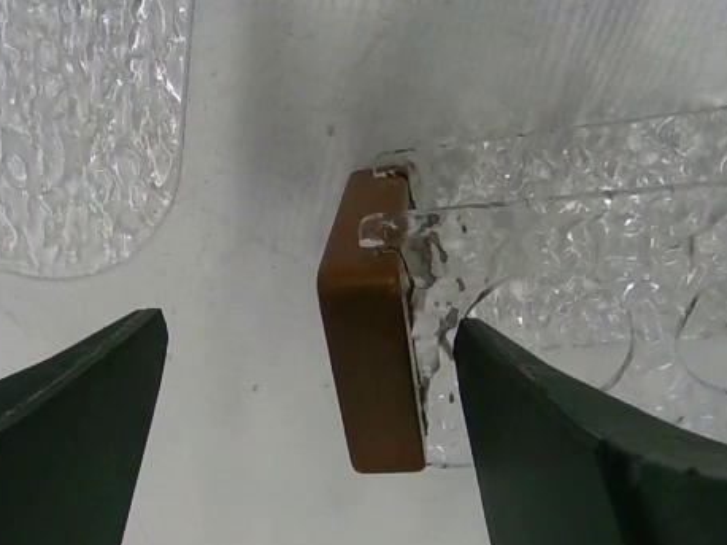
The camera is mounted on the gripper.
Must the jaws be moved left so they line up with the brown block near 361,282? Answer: no
